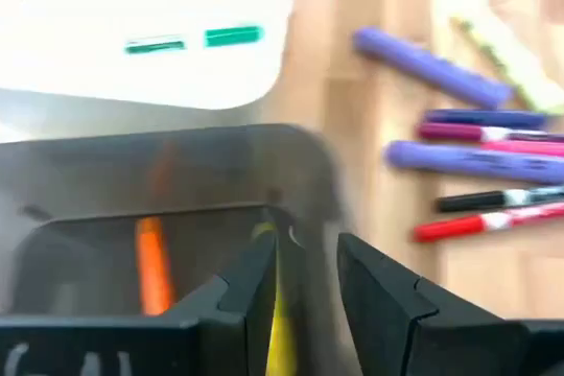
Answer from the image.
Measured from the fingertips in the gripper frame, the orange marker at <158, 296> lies 81mm to the left, 66mm down and 62mm forward.
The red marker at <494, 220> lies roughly 161mm from the fingertips.
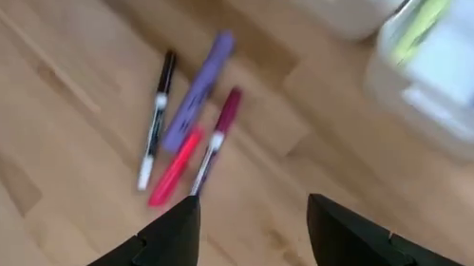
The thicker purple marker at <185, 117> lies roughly 186mm from the fingertips.
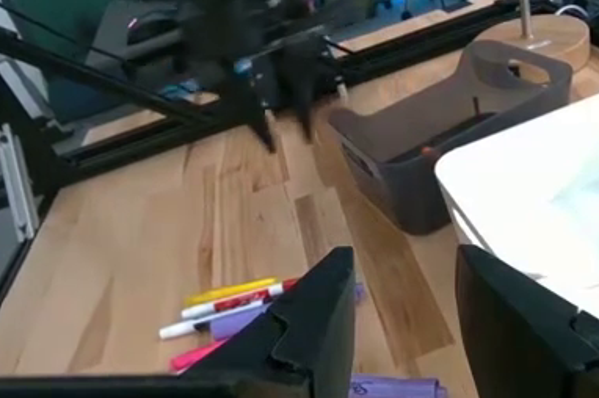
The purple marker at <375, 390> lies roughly 234mm from the fingertips.
